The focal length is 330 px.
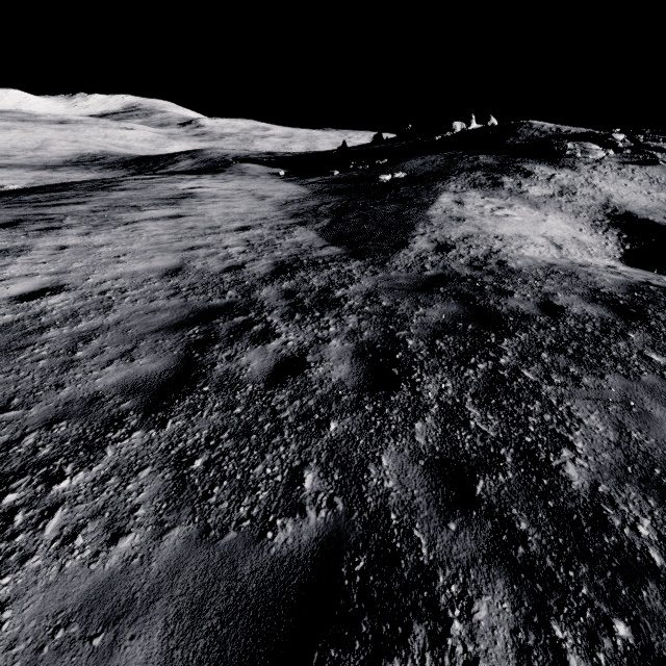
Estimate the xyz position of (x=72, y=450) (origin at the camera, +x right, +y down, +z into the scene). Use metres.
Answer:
(-2.07, 0.93, 2.64)

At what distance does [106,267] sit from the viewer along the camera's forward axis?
6695mm

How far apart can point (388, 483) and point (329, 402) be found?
1.00 m

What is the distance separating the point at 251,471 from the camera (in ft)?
8.06

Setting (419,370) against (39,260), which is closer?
(419,370)

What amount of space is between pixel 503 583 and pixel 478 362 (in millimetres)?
2308

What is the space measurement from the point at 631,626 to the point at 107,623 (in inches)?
101

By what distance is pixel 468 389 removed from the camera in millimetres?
3291

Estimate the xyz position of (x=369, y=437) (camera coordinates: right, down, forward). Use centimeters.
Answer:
(30, 86, 274)

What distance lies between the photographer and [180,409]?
3074mm

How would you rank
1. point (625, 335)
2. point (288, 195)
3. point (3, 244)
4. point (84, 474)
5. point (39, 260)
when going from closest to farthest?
point (84, 474) < point (625, 335) < point (39, 260) < point (3, 244) < point (288, 195)

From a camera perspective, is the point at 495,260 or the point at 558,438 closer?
the point at 558,438

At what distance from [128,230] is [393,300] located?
8081 millimetres

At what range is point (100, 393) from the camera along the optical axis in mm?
3270

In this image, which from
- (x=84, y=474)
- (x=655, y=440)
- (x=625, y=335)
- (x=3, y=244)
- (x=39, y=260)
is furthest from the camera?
(x=3, y=244)

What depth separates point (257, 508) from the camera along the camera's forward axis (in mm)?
2195

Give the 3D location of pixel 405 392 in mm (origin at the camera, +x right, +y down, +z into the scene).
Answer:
(709, 587, 3266)

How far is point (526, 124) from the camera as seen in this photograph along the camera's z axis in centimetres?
3262

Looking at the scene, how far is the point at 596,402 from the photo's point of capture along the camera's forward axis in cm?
308

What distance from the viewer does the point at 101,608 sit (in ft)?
5.62

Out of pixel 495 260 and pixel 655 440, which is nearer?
pixel 655 440

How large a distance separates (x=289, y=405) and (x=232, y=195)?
16054 millimetres

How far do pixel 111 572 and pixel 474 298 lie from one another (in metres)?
5.45
